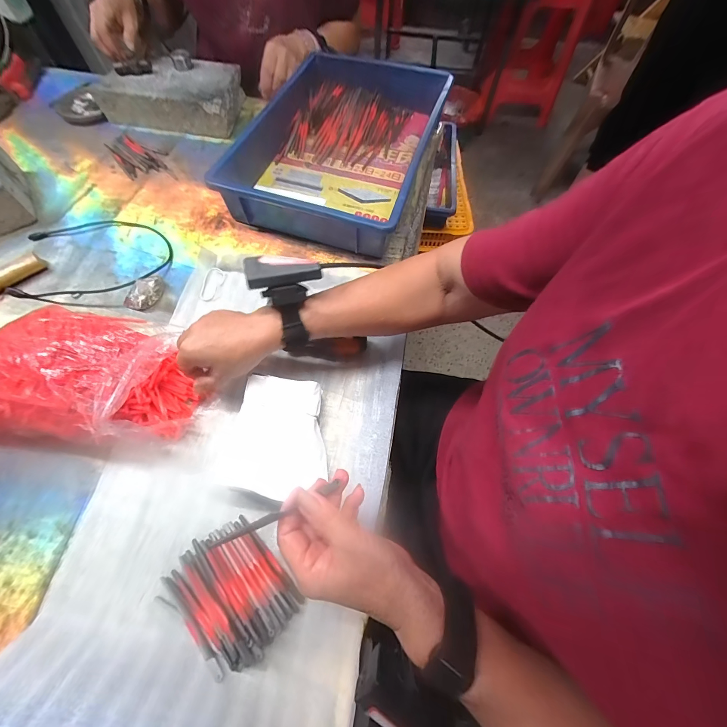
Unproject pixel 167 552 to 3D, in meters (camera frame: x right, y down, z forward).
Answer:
(-0.198, 0.191, 0.323)

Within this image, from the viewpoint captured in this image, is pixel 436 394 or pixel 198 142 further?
pixel 198 142

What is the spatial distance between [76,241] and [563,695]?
77.4cm

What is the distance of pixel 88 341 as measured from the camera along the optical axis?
13.40 inches

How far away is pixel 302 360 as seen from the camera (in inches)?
16.44

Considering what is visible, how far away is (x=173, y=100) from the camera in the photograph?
22.96 inches

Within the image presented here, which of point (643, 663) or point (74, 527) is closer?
point (643, 663)

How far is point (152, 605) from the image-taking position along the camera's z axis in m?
0.305

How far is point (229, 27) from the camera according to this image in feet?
2.236

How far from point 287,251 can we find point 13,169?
1.590 feet

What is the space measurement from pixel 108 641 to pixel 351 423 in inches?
11.62

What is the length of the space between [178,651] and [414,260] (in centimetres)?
42.5

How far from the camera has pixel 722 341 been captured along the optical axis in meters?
0.148

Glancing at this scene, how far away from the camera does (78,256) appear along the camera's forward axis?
498mm

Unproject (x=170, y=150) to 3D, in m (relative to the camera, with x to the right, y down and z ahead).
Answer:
(-0.364, -0.402, 0.605)

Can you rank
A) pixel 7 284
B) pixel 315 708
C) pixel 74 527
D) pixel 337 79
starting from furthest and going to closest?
pixel 337 79, pixel 7 284, pixel 74 527, pixel 315 708

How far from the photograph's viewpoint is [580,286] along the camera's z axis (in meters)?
0.210

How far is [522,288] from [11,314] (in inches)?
24.95

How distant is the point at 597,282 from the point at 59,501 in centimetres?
54.1

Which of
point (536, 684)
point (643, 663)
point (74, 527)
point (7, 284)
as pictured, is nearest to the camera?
point (643, 663)

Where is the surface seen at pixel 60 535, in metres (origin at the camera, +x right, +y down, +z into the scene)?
(-0.315, 0.178, 0.332)

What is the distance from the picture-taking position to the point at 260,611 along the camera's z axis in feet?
0.962
